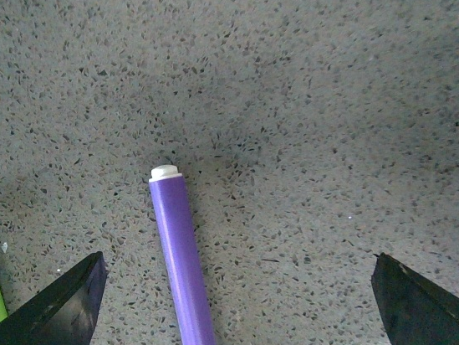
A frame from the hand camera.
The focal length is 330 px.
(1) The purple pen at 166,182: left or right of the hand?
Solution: Left.
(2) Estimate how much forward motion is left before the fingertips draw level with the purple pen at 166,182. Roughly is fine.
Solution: Approx. 5 centimeters.
